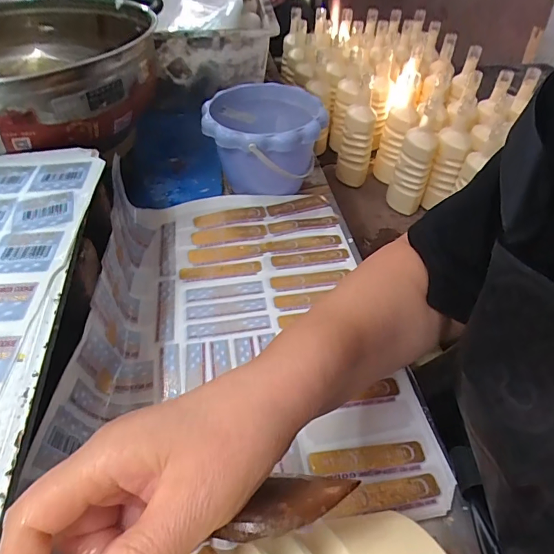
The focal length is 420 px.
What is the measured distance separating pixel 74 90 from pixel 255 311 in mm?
271

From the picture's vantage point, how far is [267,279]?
1.567 ft

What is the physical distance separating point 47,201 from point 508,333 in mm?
350

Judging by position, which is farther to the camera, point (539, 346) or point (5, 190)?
point (5, 190)

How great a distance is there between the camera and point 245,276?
477 millimetres

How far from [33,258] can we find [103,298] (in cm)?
6.8

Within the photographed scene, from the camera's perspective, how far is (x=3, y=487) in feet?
0.680

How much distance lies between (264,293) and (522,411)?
0.282 m

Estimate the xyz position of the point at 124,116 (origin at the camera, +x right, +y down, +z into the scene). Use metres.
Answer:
(-0.163, -0.171, 0.452)

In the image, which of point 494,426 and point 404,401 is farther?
point 404,401

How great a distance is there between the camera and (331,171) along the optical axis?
115.8cm

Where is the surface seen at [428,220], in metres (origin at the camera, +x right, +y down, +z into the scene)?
(0.124, -0.046, 0.346)

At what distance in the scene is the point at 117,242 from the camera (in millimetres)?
407

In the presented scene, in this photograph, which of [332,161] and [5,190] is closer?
[5,190]

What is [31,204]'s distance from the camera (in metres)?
0.349

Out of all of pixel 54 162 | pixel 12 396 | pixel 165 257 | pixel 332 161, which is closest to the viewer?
pixel 12 396

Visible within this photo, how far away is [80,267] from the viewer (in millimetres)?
329

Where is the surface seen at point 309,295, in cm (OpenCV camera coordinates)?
(3.5, 2.1, 46.2)

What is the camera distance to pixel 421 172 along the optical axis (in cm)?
95.2

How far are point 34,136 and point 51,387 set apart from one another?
0.261 metres

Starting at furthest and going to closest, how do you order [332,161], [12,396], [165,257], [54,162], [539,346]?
[332,161]
[165,257]
[54,162]
[12,396]
[539,346]

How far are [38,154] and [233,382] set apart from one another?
13.33 inches

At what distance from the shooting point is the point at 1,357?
25.3 cm
